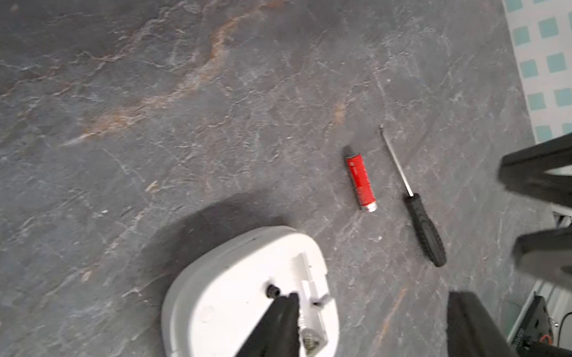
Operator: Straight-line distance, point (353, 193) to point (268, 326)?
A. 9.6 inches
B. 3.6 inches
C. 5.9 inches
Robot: A
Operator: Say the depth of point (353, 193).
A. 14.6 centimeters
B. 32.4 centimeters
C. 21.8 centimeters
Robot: B
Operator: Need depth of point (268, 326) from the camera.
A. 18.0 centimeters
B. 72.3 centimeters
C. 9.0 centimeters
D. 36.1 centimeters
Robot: C
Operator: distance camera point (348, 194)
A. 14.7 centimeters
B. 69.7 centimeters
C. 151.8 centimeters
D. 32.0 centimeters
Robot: D
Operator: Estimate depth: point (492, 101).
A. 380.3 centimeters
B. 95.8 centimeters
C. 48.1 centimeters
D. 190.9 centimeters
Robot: C
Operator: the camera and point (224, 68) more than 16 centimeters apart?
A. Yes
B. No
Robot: A
